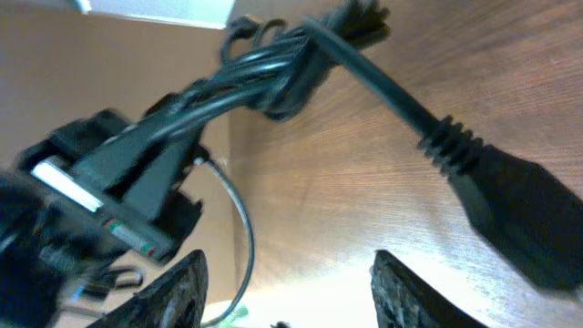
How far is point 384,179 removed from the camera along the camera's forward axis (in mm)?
272

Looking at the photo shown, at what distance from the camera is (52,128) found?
729 mm

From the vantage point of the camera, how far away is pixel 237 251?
847 millimetres

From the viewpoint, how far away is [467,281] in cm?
20.0

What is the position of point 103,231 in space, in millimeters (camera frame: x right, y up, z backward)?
(-109, -41, -172)

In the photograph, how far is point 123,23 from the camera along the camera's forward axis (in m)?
0.81

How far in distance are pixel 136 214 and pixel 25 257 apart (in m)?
0.10

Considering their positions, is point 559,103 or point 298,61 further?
point 559,103

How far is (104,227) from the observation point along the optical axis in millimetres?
170

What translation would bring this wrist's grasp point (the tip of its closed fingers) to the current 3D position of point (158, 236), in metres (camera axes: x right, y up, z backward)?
(-0.076, -0.008, -0.077)

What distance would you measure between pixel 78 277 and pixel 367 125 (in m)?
0.27

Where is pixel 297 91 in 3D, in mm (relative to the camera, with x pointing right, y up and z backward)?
(3, 30, -123)

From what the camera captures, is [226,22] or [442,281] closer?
[442,281]

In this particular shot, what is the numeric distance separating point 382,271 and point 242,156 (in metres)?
0.68

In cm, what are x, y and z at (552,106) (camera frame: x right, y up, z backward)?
(13.7, 2.9, -15.3)

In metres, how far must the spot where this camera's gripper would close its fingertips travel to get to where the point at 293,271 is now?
0.40

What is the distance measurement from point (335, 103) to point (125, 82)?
693 millimetres

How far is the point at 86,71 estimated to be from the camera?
769mm

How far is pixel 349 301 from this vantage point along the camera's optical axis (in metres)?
0.33

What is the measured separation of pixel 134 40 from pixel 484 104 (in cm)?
89.4

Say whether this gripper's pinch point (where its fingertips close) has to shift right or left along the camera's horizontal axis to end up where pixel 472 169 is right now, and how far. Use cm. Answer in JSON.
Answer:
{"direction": "right", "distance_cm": 5.8}

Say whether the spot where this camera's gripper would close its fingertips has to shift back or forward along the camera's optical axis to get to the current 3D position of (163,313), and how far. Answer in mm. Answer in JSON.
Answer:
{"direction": "back", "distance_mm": 31}

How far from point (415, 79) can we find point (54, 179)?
0.832 feet

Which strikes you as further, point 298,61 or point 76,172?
point 76,172

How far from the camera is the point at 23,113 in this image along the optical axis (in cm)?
71.1

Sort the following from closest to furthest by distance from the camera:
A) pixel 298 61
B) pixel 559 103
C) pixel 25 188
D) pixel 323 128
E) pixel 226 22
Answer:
pixel 298 61 → pixel 559 103 → pixel 25 188 → pixel 323 128 → pixel 226 22

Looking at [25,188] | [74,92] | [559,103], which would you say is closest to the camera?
[559,103]
